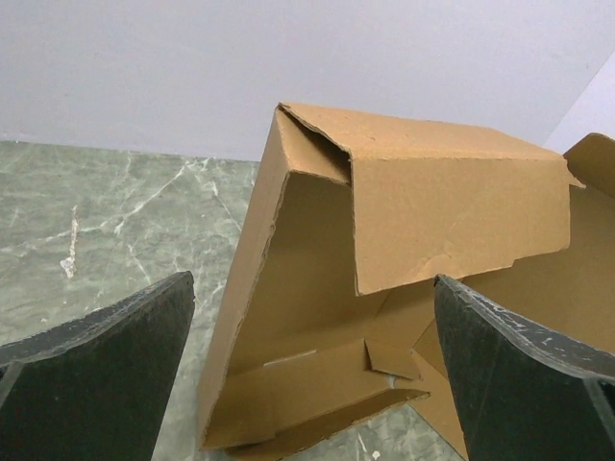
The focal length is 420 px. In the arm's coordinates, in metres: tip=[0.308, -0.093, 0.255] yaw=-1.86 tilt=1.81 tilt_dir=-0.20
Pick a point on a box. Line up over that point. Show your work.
Box: pixel (397, 201)
Spot straight below the gripper: below the picture
Gap right in the picture ≈ 0.029 m
Gap up in the picture ≈ 0.040 m
Picture right, in the arm's axes = (cos(yaw), sin(yaw)) = (cos(-1.86), sin(-1.86)) = (-0.285, -0.958)
Picture up, in the arm's axes = (-sin(yaw), cos(yaw)) = (0.958, -0.285)
Move = gap right · picture right + gap up · picture up = 0.029 · (-0.285, -0.958) + 0.040 · (0.958, -0.285) = (0.030, -0.039) m
Target = tip + move = (0.308, -0.093) + (0.030, -0.039) = (0.338, -0.132) m
Length of the move = √(0.030² + (-0.039)²) = 0.049 m
Lined up already (within 0.02 m)? 0.049 ≥ 0.02, so no
